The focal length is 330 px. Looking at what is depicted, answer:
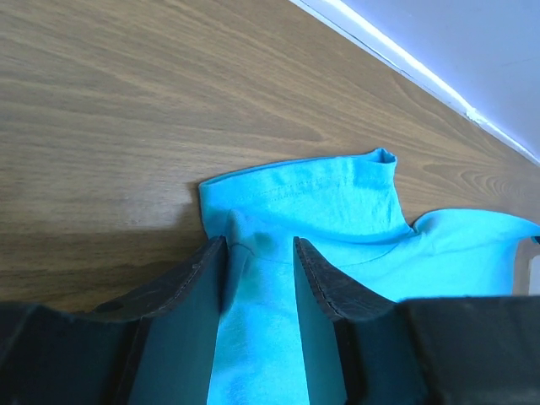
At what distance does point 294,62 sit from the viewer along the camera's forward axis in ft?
0.636

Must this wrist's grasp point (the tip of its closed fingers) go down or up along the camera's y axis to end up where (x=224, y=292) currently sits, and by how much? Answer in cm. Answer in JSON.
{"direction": "down", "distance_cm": 2.6}

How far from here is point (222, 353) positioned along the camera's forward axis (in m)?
0.170

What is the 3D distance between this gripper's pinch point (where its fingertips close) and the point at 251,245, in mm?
23

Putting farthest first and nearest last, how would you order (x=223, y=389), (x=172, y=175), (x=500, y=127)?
(x=500, y=127) → (x=223, y=389) → (x=172, y=175)

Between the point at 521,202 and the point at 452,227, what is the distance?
34.2 cm

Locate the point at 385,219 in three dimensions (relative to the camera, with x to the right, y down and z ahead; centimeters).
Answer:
(8.6, 1.0, 25.1)

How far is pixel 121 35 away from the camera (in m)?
0.130

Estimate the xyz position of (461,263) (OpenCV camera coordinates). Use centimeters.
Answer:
(21.8, 6.5, 37.9)

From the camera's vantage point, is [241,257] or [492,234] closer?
[241,257]

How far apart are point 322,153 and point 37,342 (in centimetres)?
19.1

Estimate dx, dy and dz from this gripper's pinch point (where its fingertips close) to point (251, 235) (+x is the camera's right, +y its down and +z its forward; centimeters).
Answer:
(-0.5, -0.1, 2.2)

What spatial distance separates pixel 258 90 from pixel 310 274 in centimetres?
10.8

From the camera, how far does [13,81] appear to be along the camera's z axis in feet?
0.356

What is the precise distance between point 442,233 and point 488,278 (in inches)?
7.79

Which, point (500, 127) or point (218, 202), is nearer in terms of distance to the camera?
point (218, 202)

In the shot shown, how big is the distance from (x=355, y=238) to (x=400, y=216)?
58 mm

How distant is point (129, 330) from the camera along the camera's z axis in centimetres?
6.2

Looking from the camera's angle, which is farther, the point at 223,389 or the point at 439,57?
the point at 439,57

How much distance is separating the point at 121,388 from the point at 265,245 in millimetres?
119

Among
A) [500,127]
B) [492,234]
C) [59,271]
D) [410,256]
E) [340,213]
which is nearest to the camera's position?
[59,271]

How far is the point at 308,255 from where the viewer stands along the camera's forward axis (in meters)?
0.136

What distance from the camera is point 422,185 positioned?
1.025 feet

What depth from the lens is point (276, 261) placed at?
0.598 feet

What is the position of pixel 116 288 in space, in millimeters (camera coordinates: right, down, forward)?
(-64, 33, 134)

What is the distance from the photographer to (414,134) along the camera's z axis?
29.7 centimetres

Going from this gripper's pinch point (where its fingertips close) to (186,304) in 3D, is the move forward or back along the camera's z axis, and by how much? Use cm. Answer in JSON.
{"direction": "back", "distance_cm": 5.2}
